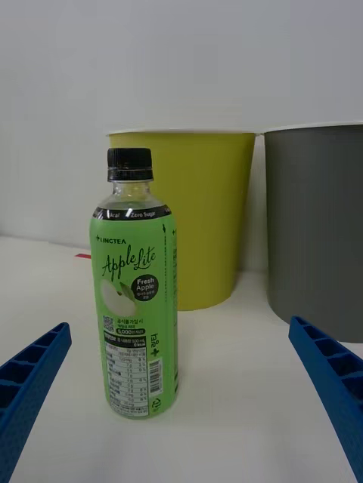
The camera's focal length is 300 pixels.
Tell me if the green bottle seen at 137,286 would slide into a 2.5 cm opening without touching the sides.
No.
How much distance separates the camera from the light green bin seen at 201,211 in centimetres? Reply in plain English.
I'd say 35.0 cm.
